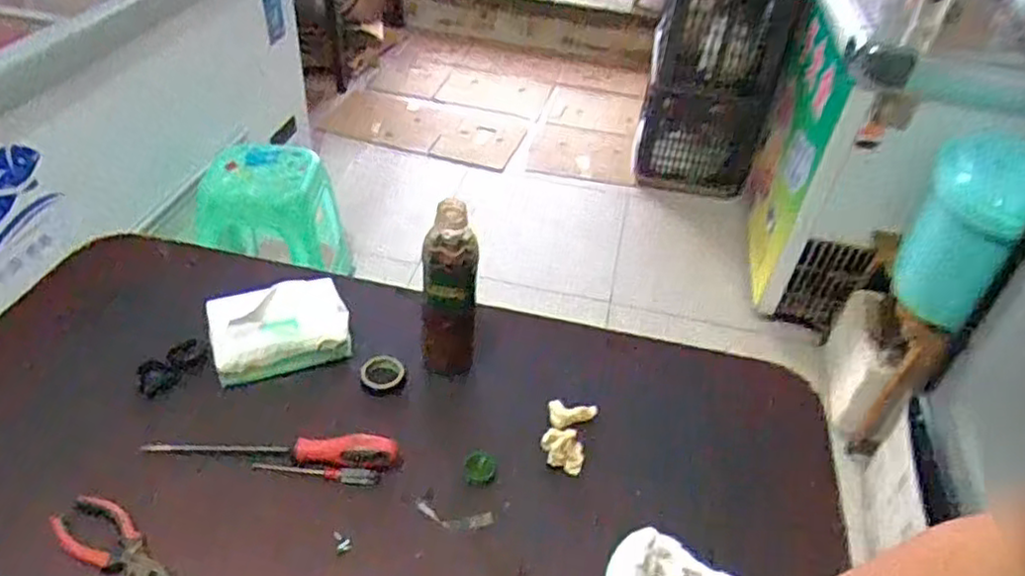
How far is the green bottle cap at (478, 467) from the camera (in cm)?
68.4
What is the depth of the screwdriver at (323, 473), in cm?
67.8
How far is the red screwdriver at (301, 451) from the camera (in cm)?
67.8
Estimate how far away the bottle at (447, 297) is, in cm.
75.4
